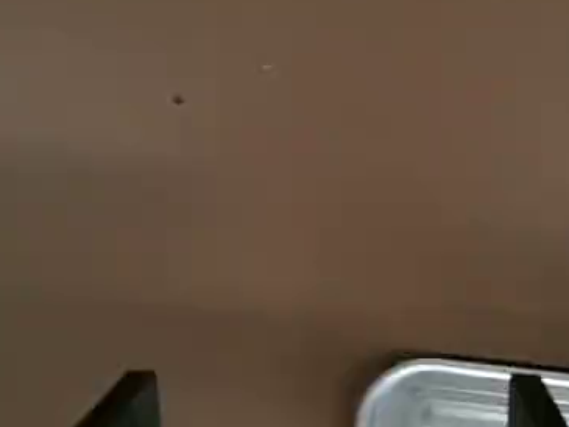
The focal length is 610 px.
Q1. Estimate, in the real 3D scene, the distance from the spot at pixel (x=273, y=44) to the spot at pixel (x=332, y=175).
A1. Around 6.0 cm

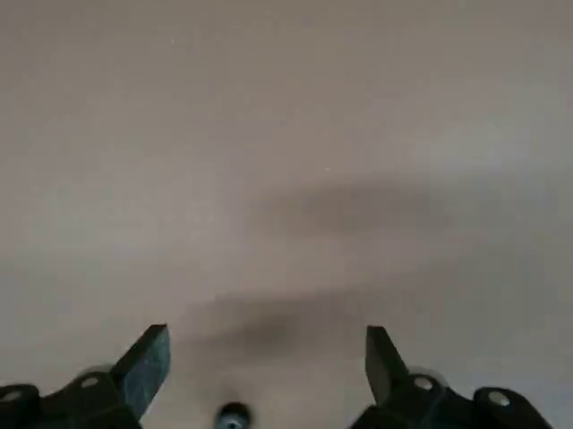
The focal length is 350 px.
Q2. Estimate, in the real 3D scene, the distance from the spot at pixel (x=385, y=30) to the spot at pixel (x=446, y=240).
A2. Around 13.0 cm

